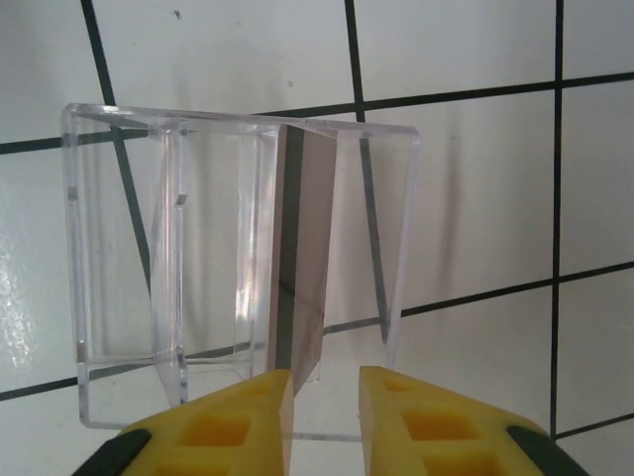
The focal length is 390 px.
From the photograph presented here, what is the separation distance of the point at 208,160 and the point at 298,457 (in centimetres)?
15.4

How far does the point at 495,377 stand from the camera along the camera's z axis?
0.21 m

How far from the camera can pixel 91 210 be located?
157mm

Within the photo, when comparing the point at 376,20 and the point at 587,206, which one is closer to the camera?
the point at 376,20

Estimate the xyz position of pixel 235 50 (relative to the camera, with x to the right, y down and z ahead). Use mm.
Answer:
(-33, -77, 155)

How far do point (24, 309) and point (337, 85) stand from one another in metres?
0.16

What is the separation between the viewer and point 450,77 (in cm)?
17.5

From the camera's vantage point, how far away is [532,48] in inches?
7.06

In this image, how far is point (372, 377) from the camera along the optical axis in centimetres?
8.2

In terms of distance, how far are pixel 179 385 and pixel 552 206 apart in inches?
7.99

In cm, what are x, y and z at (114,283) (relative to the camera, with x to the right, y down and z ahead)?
(-8.5, 1.7, 16.4)

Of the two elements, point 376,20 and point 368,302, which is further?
point 368,302

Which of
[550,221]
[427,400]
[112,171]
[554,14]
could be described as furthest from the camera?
[550,221]

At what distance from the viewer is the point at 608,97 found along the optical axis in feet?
0.63

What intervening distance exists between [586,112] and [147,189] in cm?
21.0

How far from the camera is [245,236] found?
0.17 m

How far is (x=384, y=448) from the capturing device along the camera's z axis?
0.06 m
